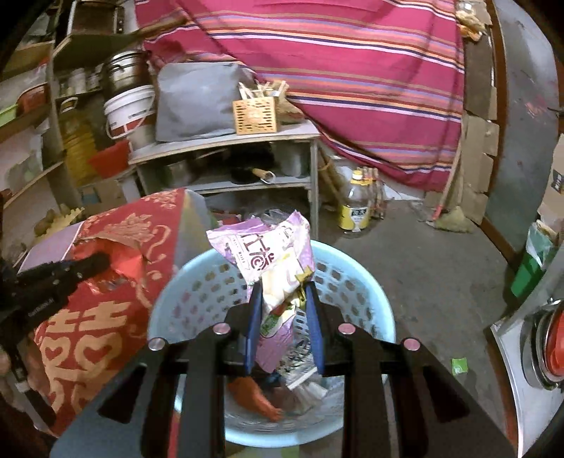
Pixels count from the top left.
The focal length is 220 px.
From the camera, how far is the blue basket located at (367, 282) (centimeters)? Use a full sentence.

The z-distance from the camera to the blue basket located at (367, 282) is 22.4 cm.

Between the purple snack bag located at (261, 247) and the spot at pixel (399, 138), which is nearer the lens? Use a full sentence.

Between the spot at pixel (399, 138) and the purple snack bag located at (261, 247), the one more in the foreground is the purple snack bag located at (261, 247).

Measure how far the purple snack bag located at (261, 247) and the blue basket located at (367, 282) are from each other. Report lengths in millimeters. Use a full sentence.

A straight line from the purple snack bag located at (261, 247) to the blue basket located at (367, 282) would be 141 mm long.

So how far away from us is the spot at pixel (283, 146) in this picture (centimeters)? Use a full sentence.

Along the camera's viewing axis, the spot at pixel (283, 146) is 81.0 cm out.

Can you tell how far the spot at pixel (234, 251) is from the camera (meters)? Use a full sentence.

The camera is separated from the spot at pixel (234, 251) by 0.150 m.

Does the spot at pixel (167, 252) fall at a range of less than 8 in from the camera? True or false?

false

